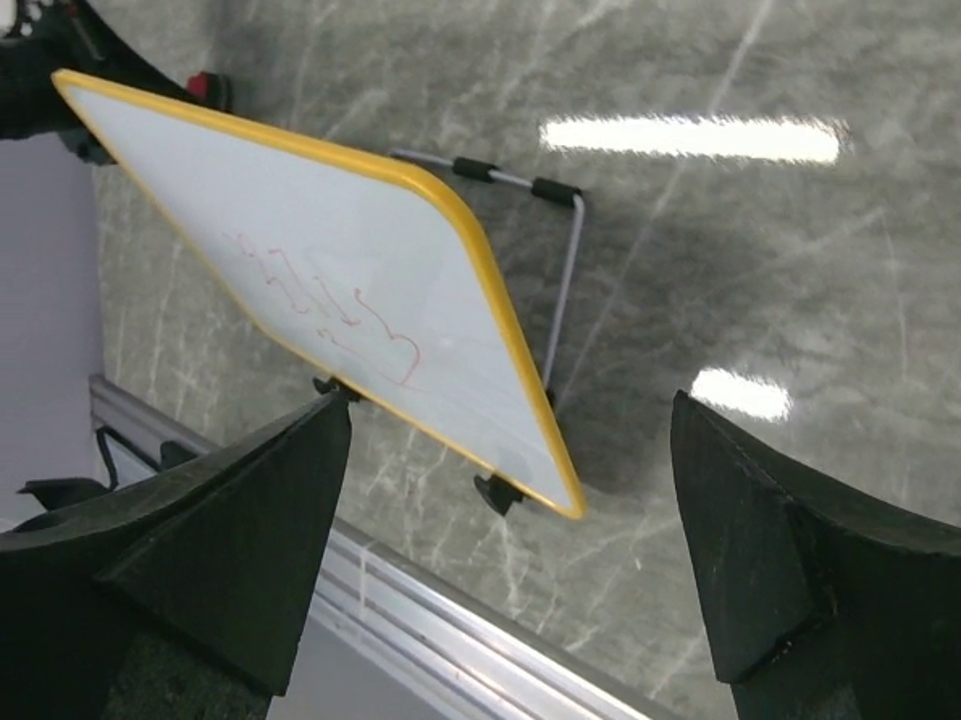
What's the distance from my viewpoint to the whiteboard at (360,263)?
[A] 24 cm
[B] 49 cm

A

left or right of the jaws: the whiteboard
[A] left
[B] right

A

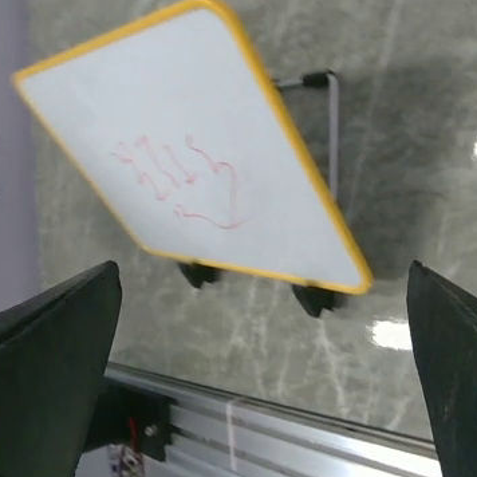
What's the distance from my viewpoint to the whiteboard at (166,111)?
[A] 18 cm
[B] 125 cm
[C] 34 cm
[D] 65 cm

C

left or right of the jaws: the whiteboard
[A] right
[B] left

B

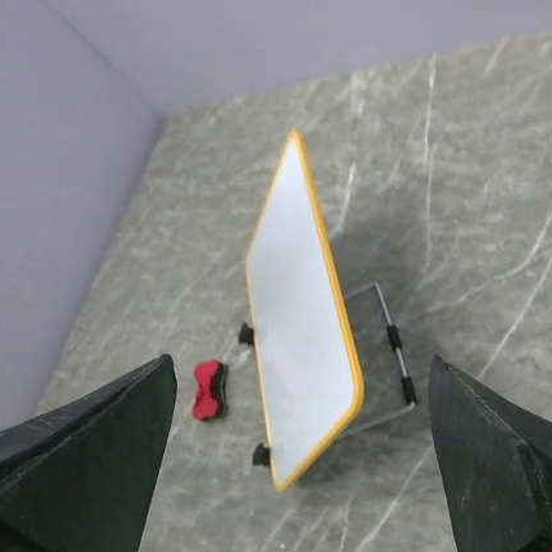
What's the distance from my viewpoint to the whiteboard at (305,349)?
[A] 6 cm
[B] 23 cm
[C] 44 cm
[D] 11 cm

C

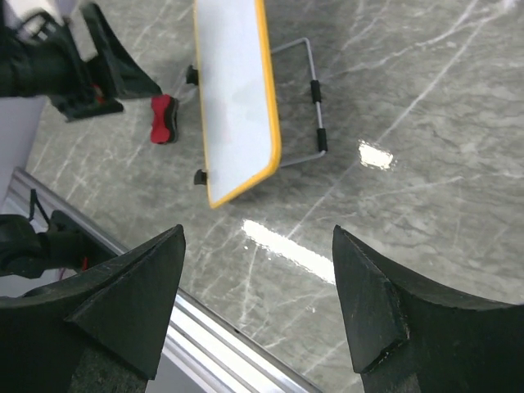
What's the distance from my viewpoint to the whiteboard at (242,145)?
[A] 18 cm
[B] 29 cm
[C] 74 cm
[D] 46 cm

B

